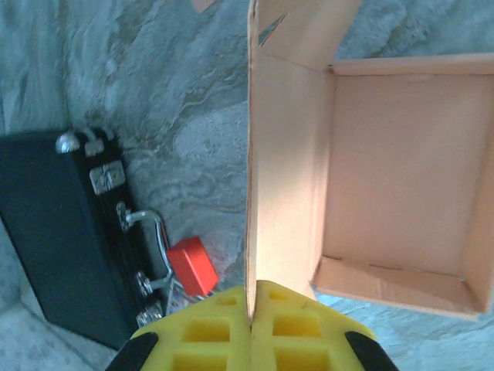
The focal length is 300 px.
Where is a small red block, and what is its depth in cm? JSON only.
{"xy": [193, 267], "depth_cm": 32.7}
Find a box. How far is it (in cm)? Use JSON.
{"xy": [371, 201], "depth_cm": 21.7}
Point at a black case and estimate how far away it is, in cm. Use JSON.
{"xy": [64, 185], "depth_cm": 31.3}
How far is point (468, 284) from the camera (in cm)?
20.2
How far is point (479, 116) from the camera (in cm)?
18.4
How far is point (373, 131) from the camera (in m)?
0.21
